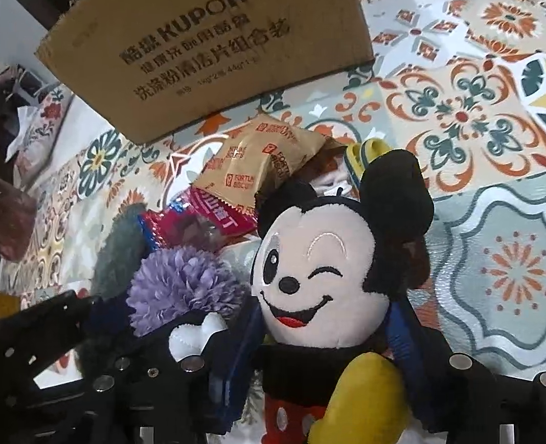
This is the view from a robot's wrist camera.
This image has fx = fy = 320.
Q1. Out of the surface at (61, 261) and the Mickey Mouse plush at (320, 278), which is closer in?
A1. Mickey Mouse plush at (320, 278)

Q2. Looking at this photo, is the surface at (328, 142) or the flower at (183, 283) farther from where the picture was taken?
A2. surface at (328, 142)

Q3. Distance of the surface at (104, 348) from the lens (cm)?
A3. 15.4

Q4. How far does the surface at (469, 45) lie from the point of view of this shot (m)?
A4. 0.177

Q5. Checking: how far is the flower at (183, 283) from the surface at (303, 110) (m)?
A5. 0.147

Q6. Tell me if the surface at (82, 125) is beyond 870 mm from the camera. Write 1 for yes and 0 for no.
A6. 0

